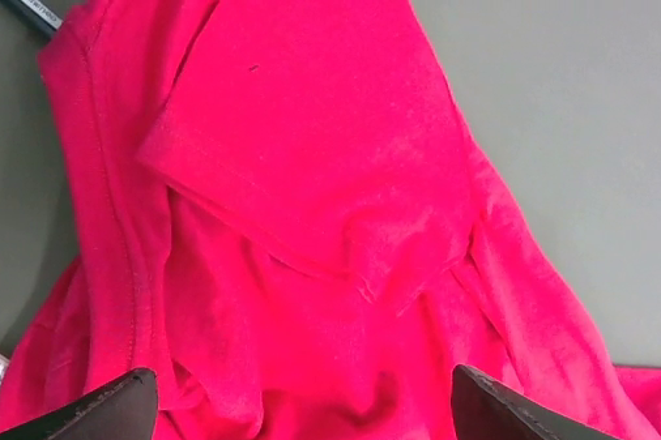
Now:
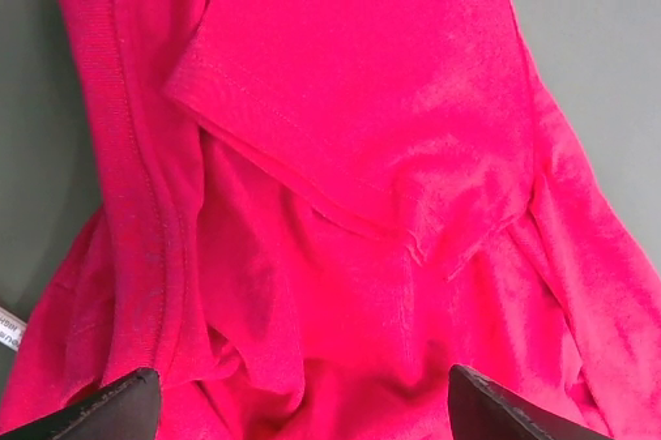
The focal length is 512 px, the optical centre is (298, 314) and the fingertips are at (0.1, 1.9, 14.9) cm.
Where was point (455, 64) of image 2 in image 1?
[397, 128]
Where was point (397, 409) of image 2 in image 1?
[349, 435]
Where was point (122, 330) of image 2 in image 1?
[96, 363]
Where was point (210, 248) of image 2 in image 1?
[176, 294]
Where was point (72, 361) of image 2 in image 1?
[50, 393]
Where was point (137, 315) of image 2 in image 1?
[110, 350]
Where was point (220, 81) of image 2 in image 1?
[185, 147]
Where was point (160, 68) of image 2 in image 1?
[132, 138]
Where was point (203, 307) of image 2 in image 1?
[169, 345]
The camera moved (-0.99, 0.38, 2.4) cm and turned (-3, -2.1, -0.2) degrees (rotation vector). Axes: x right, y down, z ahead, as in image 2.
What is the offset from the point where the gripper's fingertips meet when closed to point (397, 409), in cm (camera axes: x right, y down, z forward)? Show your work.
In image 1: (349, 435)
Lens distortion: small
Corrected for the turn = (349, 435) rotated by (3, 2.1, 0.2) degrees = (367, 408)
Disparity in x = 367 − 397 = -30 px
Pixels from centre = 367 − 298 = 69 px
Depth = (focal length × move right − pixels from centre × move ahead) ÷ disparity = (512 × (-0.99) − 69 × 2.4) ÷ (-30) = (-506.88 − 165.6) ÷ (-30) = -672.48 ÷ (-30) = 22.4 cm
Right of the camera = (x − centre x) × depth ÷ focal length = (397 − 298) × 22.4 ÷ 512 = 4.3 cm
Down from the camera = (y − centre y) × depth ÷ focal length = (409 − 314) × 22.4 ÷ 512 = 4.2 cm
Offset = (right, down, depth) − fingertips = (4.3, 4.2, 22.4) − (0.1, 1.9, 14.9) = (4.2, 2.3, 7.5) cm
Would closing now pinch that exact spot? no
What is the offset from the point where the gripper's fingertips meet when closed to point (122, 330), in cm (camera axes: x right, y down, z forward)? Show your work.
In image 1: (96, 363)
Lens distortion: small
Corrected for the turn = (96, 363) rotated by (3, 2.1, 0.2) degrees = (118, 335)
Disparity in y = 335 − 330 = 5 px, too small to triangulate
Estimated depth ≈ 17.1 cm
Right of the camera = (x − centre x) × depth ÷ focal length = (122 − 298) × 17.1 ÷ 512 = -5.9 cm
Down from the camera = (y − centre y) × depth ÷ focal length = (330 − 314) × 17.1 ÷ 512 = 0.5 cm
Offset = (right, down, depth) − fingertips = (-5.9, 0.5, 17.1) − (0.1, 1.9, 14.9) = (-6.0, -1.4, 2.2) cm
Would closing now pinch that exact spot? no
